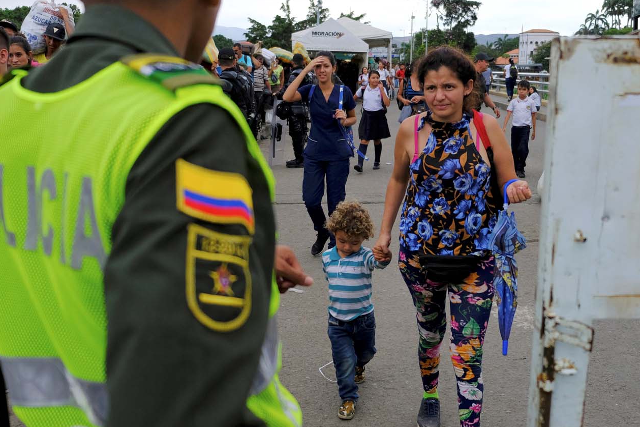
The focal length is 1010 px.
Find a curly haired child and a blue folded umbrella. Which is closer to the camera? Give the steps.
Curly haired child: at (351, 298), depth ~ 447.5 cm
Blue folded umbrella: at (505, 266), depth ~ 400.6 cm
Depths: 400.6 < 447.5
Answer: blue folded umbrella
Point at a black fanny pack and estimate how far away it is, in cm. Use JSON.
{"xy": [448, 267], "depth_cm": 404.5}
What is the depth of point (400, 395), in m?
4.680
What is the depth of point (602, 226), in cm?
284.2
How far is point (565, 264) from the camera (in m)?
2.854
